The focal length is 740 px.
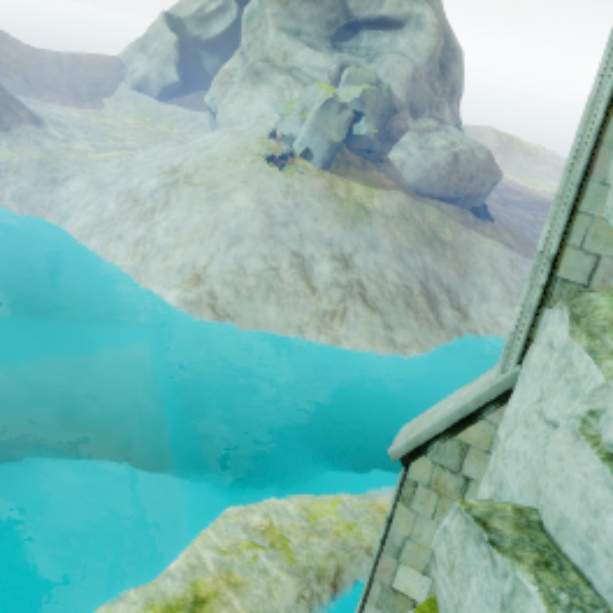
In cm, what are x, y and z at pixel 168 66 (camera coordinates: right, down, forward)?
(-1232, -2182, 6434)

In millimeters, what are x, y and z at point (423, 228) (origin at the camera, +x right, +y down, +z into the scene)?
(6360, -4755, 45055)

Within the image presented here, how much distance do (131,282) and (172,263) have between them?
2.36 meters

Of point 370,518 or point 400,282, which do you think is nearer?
point 370,518

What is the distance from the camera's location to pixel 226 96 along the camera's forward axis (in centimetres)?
4859

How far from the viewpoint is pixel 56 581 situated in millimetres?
20142

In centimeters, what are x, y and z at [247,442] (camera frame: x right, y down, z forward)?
(-271, 542, 3270)

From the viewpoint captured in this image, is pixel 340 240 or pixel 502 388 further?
pixel 340 240

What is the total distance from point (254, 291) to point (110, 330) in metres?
7.28

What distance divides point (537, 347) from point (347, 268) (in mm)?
34087

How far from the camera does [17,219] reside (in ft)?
136

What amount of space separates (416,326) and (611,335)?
3537 centimetres

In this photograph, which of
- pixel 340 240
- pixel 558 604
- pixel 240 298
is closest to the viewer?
pixel 558 604

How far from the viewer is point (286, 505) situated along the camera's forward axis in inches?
955

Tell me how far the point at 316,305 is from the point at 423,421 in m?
26.9

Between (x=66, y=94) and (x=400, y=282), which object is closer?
(x=400, y=282)

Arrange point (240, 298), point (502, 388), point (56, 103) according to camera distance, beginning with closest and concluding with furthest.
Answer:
point (502, 388)
point (240, 298)
point (56, 103)

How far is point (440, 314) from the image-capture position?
42793 millimetres

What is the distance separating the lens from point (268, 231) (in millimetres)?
38878

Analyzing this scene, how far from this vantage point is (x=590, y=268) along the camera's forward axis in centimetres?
967

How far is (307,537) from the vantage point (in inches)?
916

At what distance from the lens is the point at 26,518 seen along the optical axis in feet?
71.4

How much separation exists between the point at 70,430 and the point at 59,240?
13332 millimetres
